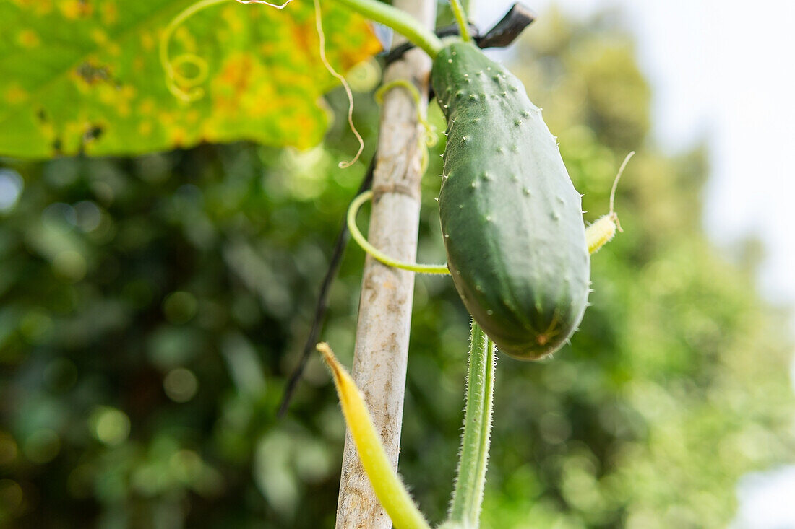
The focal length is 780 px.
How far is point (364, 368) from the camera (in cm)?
30.4
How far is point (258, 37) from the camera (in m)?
0.486
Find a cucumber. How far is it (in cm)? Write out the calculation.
Location: (508, 209)
Edges: (467, 45), (543, 354)
Size in the image = √((543 − 467)² + (354 − 45)²) = 318 px
Actual size ≈ 10.1 cm
Depth = focal length × actual size / size in the image = 780 × 10.1 / 318 = 24.8 cm
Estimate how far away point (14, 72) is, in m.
0.482
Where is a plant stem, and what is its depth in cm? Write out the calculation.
Location: (475, 431)
Edges: (465, 527), (479, 326)
Size in the image = √((479 − 465)² + (527 − 326)²) = 201 px
Actual size ≈ 6.5 cm
Depth = focal length × actual size / size in the image = 780 × 6.5 / 201 = 25.2 cm
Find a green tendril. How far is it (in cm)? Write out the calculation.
Location: (379, 252)
Edges: (347, 213), (448, 273)
Size in the image = √((448 − 347)² + (273 − 213)²) = 117 px
Actual size ≈ 4.8 cm
Depth = focal length × actual size / size in the image = 780 × 4.8 / 117 = 32.0 cm
